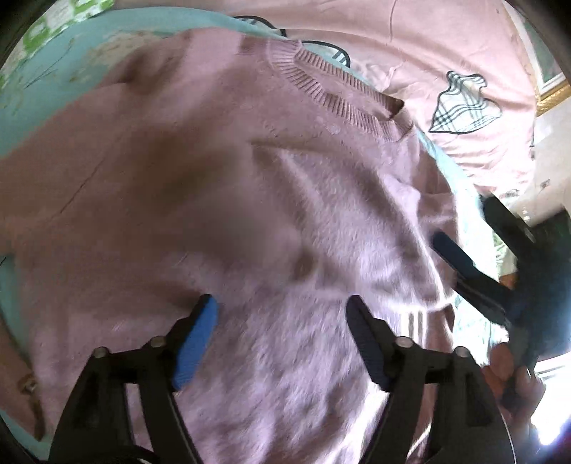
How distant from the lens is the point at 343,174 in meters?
0.177

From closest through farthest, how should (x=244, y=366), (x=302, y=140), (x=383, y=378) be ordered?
(x=383, y=378), (x=244, y=366), (x=302, y=140)

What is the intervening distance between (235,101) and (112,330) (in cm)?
18.3

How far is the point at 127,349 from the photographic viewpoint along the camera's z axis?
92 mm

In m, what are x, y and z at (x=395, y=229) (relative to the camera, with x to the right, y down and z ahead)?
(0.108, -0.006, 0.188)

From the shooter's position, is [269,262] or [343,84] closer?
[269,262]

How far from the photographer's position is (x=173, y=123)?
121 mm

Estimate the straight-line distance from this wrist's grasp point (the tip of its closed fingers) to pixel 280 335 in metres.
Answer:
0.034

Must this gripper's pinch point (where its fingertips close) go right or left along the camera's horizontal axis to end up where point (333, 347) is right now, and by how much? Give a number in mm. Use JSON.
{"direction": "right", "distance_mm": 42}

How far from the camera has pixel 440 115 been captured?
0.268m

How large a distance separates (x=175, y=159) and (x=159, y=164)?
0.011 m

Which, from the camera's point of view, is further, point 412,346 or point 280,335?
point 280,335

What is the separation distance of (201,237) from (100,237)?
0.214ft

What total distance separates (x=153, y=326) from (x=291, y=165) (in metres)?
0.144

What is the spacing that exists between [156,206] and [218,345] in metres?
0.093

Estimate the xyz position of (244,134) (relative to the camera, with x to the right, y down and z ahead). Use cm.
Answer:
(-2.7, -7.6, 14.9)

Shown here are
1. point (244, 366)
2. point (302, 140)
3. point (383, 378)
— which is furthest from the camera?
point (302, 140)

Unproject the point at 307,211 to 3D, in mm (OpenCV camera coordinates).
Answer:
(19, -18, 156)

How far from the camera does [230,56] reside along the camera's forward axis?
14.9cm

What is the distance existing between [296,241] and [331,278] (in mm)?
40

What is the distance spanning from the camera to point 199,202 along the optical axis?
0.422ft

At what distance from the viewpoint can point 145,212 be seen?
0.112m

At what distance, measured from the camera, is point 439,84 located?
0.213 m

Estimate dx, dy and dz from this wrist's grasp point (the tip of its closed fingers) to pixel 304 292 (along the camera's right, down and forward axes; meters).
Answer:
(0.017, 0.005, 0.022)

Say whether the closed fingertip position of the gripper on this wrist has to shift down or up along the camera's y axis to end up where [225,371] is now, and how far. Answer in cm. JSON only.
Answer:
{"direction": "down", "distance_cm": 5.1}

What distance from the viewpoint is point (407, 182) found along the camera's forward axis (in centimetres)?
23.6

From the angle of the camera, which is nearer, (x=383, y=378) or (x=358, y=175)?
(x=383, y=378)
